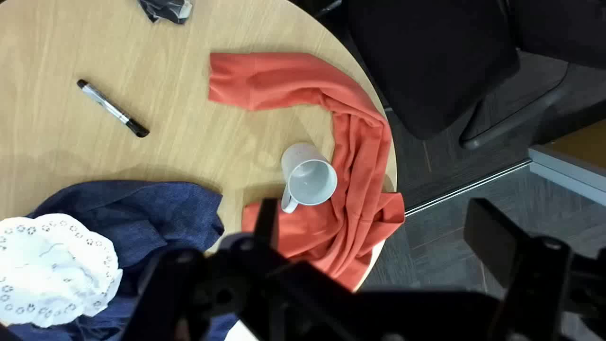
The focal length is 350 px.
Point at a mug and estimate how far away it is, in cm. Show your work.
Location: (309, 176)
Edge pixels: (308, 143), (309, 205)
Size in pixels = √((309 − 308)² + (205 − 143)²) = 62 px
Actual size ≈ 12.6 cm
Depth = focal length × actual size ÷ size in pixels = 350 × 12.6 ÷ 62 = 71.1 cm
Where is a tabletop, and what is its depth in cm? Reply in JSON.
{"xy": [189, 132], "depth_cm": 68.1}
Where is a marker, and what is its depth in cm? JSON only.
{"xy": [114, 109], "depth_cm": 61.6}
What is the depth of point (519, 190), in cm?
189.2
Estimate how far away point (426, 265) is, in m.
1.964
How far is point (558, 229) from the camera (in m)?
2.066
